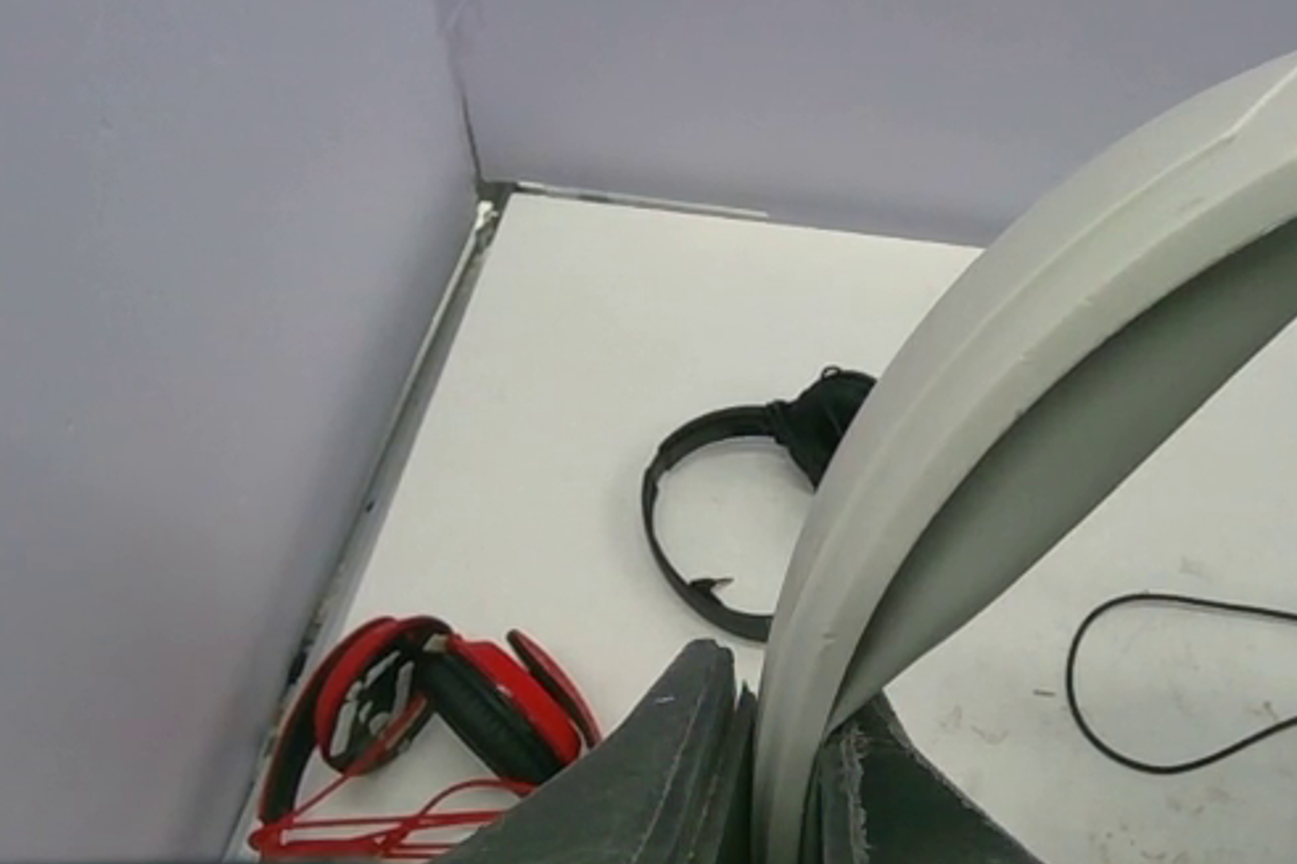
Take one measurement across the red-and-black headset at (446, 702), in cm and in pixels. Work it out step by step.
Physical span ≈ 13.7 cm
Edge pixels: (282, 727), (572, 684)
Span in pixels = √((572 − 282)² + (727 − 684)²) = 293 px
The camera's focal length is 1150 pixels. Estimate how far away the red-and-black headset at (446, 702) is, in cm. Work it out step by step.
Depth = focal length × physical span ÷ span in pixels = 1150 × 13.7 ÷ 293 = 53.8 cm
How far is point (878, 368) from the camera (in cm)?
75.9
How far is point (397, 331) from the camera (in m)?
0.742
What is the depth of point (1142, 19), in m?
0.676
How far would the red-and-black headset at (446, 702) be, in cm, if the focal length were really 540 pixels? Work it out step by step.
Depth = focal length × physical span ÷ span in pixels = 540 × 13.7 ÷ 293 = 25.2 cm
